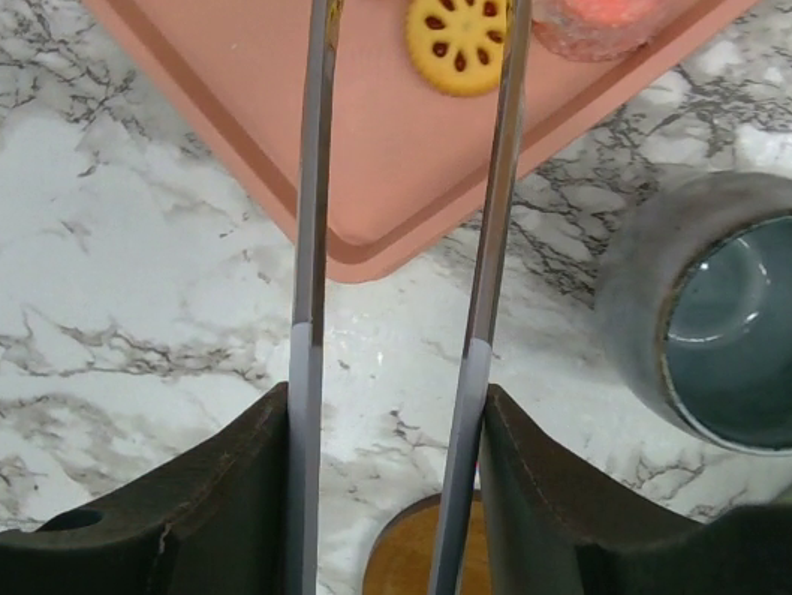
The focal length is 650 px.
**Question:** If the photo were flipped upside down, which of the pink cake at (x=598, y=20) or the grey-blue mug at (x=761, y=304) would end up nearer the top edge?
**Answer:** The grey-blue mug

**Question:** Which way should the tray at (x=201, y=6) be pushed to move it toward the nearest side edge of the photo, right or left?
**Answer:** Left

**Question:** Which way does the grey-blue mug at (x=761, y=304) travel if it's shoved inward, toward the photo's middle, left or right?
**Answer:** Left

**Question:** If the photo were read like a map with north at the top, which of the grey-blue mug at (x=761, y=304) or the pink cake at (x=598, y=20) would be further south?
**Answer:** The grey-blue mug

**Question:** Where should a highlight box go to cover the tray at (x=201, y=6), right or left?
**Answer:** Left

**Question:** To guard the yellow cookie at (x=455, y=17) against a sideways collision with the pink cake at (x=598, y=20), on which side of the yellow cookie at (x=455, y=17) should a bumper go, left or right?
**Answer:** Right

